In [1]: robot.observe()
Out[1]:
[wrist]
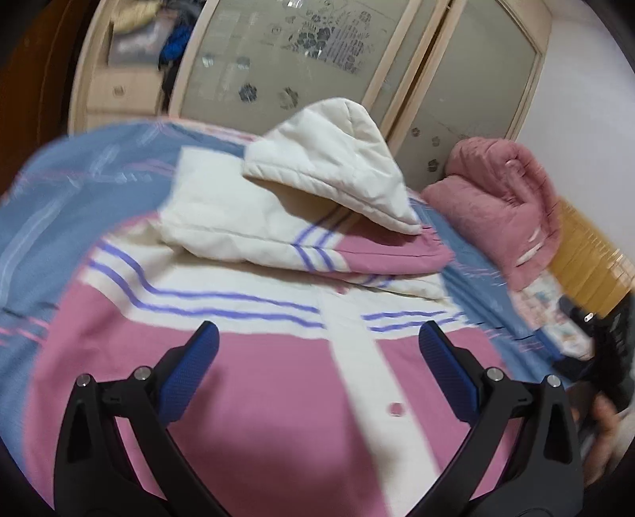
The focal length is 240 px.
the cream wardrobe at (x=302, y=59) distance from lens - 75cm
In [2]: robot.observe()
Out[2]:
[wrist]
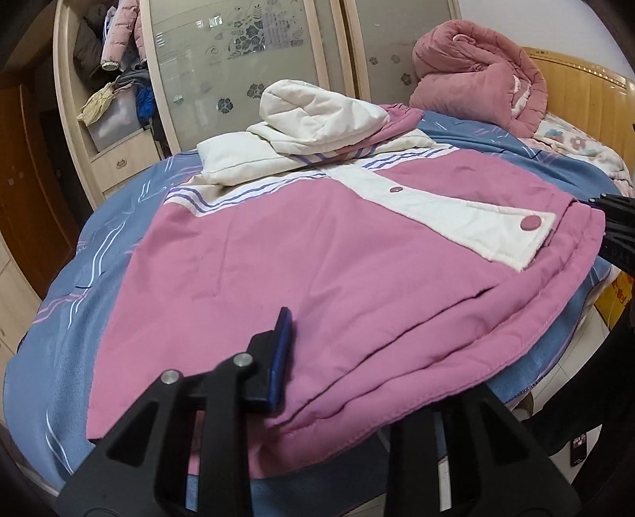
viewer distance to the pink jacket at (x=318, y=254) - 16cm
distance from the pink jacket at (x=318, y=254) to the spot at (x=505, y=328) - 12cm
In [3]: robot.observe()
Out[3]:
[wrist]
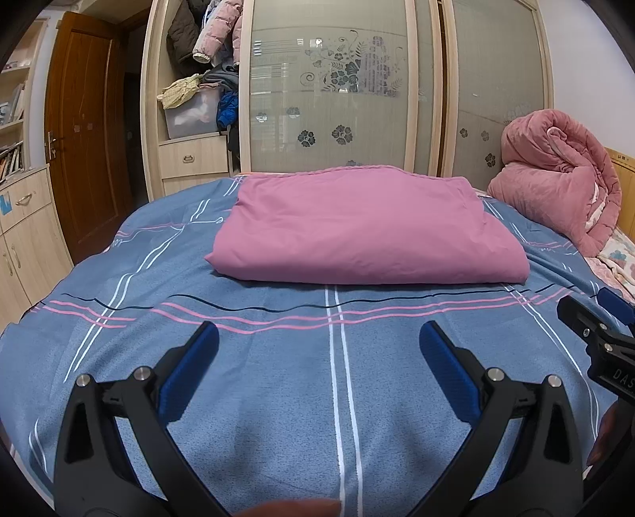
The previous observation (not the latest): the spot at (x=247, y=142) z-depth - 39cm
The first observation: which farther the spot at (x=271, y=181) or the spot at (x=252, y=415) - The spot at (x=271, y=181)
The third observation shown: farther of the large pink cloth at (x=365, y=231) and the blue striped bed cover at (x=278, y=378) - The large pink cloth
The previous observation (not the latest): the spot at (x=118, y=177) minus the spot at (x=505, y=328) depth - 87cm
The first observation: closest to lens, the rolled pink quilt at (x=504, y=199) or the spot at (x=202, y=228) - The spot at (x=202, y=228)
